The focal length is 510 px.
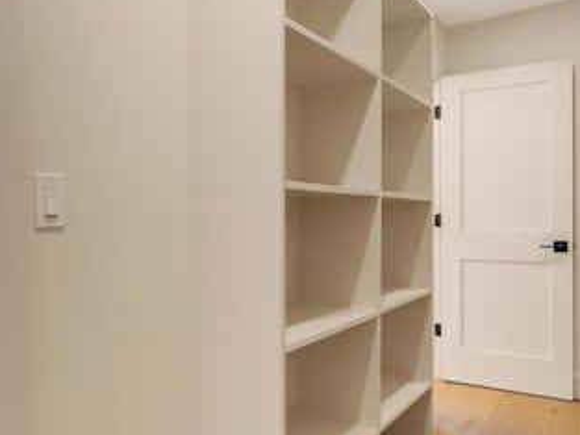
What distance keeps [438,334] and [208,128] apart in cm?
285

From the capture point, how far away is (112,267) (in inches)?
46.3

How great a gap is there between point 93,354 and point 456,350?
3.02m

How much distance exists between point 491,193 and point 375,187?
202cm

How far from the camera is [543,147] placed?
3428 millimetres

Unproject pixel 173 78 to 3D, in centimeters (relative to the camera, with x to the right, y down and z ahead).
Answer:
(-33, -38, 136)

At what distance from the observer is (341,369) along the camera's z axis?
6.06 feet

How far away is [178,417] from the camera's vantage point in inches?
54.0

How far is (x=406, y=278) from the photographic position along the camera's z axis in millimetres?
2459

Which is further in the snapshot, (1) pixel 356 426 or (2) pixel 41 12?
(1) pixel 356 426

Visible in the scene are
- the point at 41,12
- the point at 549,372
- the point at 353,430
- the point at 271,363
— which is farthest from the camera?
the point at 549,372

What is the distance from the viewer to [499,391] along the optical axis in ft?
11.5

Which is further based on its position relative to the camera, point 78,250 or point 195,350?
point 195,350

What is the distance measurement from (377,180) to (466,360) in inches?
89.8

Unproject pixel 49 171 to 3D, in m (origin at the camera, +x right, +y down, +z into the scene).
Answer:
(-0.52, -0.10, 1.02)

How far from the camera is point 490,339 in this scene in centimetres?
357

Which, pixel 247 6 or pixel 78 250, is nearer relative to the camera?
pixel 78 250

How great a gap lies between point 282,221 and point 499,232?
2.64 m

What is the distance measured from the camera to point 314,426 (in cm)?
179

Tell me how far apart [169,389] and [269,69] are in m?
0.88

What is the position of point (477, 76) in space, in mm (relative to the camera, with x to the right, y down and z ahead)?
(1165, -910, 3575)

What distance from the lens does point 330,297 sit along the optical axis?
6.27 ft

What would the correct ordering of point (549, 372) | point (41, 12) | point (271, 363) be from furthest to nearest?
point (549, 372)
point (271, 363)
point (41, 12)
